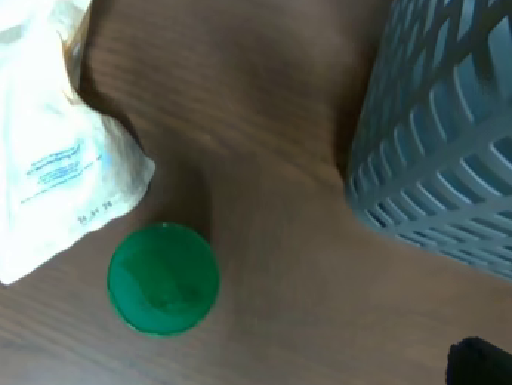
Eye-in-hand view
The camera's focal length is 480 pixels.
A tool is carried from the white pouch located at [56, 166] straight over to the green plastic lid. Does it head right or left in the picture?
Answer: right
If the photo is cropped starting at the lower edge, would the green plastic lid be removed before the white pouch?
Answer: yes
Which way would a fan aimed from the green plastic lid at the white pouch push the air, left or right as seen by the camera?
Answer: left
